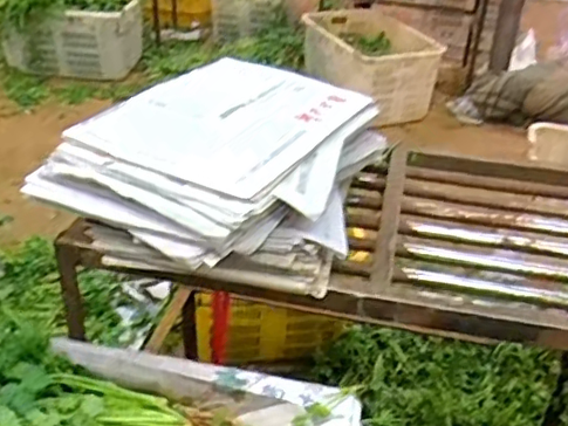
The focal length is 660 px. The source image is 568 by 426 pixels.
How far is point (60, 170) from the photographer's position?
0.814 m

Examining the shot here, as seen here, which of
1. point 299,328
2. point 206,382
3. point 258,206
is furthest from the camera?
point 299,328

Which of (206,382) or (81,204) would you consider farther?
(81,204)

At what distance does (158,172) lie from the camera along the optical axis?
2.653 feet

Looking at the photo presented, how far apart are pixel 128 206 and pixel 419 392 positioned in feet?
3.681

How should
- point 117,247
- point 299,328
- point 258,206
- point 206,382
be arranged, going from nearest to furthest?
point 206,382, point 258,206, point 117,247, point 299,328

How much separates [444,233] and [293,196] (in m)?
0.325

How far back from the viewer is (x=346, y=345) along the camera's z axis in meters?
1.809

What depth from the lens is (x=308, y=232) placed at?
83.2 cm

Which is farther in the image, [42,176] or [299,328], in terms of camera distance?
[299,328]

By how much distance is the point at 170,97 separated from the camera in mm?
975

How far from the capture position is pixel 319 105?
101.4 cm

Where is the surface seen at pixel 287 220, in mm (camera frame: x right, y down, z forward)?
(4, 10, 826)

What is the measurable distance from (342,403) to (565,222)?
1.914ft

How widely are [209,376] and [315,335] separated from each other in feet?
3.629

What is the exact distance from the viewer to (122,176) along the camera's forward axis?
78.4cm

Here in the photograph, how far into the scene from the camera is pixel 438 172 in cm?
118.8

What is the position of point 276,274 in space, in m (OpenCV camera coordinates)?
(-0.008, 0.075, 0.802)

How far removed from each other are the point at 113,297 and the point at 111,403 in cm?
148.4

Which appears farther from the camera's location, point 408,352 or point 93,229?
point 408,352

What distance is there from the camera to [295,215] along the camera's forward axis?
825 mm

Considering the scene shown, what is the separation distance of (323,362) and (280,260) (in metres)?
0.991

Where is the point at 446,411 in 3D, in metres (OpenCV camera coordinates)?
(0.397, 0.484, 1.598)
